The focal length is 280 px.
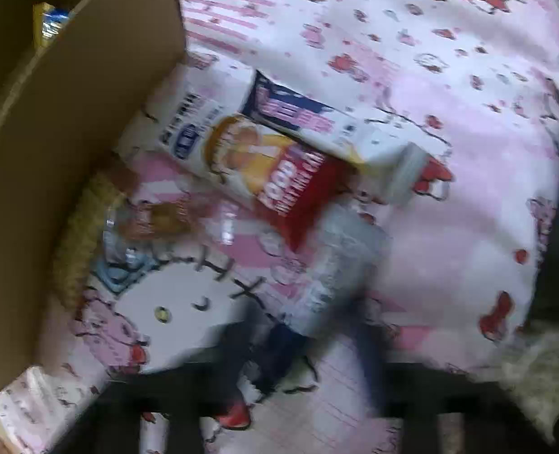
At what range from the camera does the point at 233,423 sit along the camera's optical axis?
0.119 metres

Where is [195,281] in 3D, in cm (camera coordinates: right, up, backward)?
(-4.2, -2.7, -13.2)

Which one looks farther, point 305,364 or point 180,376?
point 305,364

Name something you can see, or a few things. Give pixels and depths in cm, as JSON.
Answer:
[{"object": "snack packet", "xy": [340, 260], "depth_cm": 11.0}]

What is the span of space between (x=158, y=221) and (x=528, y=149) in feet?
0.680

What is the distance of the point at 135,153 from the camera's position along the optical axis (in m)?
0.145

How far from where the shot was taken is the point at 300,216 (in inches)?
4.52

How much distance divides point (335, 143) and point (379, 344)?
78mm

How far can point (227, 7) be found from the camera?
140 millimetres

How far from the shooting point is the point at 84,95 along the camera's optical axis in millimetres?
92

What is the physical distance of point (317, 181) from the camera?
112 mm

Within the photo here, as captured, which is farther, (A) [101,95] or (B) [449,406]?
(A) [101,95]

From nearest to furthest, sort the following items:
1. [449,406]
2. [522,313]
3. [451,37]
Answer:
[449,406], [522,313], [451,37]

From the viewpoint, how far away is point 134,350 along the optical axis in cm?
13.3

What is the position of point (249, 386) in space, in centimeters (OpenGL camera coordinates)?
(-1.6, -7.8, -12.1)

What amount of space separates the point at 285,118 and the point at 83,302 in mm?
160

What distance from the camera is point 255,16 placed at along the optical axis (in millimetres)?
136

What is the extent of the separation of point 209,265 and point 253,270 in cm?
2.2
